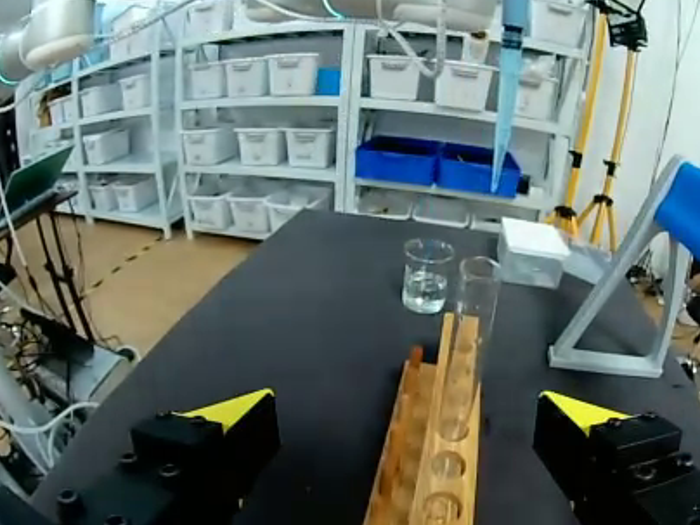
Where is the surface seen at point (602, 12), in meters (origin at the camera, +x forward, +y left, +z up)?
(1.078, -1.086, 1.174)

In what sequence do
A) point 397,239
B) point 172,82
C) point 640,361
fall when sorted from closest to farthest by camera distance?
point 640,361, point 397,239, point 172,82

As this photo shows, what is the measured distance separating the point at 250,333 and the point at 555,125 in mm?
1743

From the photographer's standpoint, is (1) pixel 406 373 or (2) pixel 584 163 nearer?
(1) pixel 406 373

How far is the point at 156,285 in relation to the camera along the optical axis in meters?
1.96

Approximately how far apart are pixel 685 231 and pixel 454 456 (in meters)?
0.26

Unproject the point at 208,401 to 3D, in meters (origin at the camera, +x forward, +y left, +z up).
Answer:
(0.339, 0.150, -0.139)

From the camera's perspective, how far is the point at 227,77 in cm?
189.7

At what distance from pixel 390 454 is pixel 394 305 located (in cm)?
24.6

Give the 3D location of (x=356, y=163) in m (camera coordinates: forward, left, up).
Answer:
(1.848, -0.023, 0.510)

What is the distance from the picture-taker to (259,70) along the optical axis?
5.980ft

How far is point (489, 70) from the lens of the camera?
1.43 m

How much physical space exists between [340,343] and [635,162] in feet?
8.06

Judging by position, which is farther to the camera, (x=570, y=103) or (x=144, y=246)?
(x=144, y=246)

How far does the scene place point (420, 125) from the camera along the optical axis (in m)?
2.23

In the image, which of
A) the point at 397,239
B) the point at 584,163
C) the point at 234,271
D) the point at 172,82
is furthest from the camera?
the point at 172,82

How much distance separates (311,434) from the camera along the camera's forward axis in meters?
0.31

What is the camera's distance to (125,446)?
274 millimetres

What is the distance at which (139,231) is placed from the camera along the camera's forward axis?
8.592ft

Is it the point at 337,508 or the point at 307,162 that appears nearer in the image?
the point at 337,508

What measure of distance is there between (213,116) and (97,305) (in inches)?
62.22

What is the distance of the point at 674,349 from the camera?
1.37 meters

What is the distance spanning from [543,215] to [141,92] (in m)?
2.85
